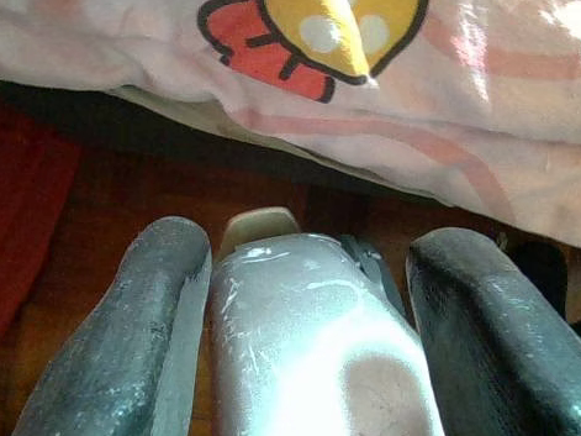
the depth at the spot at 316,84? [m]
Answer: approx. 0.210 m
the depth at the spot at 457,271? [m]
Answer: approx. 0.080 m
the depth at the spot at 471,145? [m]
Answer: approx. 0.227 m
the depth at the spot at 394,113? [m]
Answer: approx. 0.218 m
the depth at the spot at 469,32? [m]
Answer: approx. 0.187 m
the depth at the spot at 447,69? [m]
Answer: approx. 0.197 m
